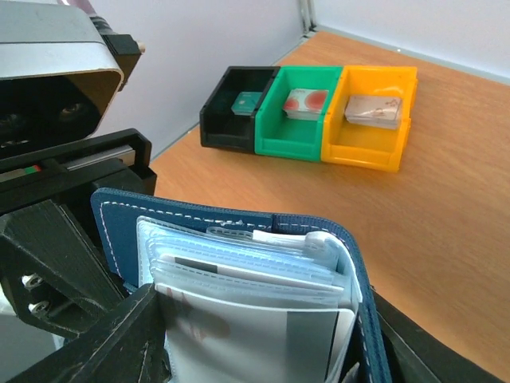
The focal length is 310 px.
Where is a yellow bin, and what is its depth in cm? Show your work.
Position in the image: (365, 152)
Edges: (329, 108), (410, 120)
Size in the image = √((410 − 329)² + (120 − 108)²) = 82 px
Physical size ≈ 12.1 cm
Depth = focal length × physical size ÷ size in the image = 310 × 12.1 ÷ 82 = 45.7 cm
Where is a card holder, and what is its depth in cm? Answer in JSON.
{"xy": [117, 209], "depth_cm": 9.3}
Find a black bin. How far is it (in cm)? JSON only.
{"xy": [218, 115], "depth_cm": 64.1}
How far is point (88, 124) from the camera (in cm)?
12.5
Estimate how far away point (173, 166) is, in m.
0.651
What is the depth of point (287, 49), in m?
0.854
